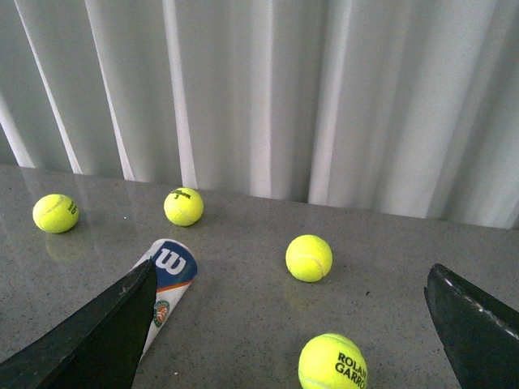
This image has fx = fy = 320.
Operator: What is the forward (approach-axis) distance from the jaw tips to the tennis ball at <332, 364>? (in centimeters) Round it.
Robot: 11
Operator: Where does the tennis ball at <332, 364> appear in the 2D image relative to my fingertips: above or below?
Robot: below
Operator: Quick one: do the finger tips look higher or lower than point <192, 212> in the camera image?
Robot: lower
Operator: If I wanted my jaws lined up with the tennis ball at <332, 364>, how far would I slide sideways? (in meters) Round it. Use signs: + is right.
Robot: +0.06
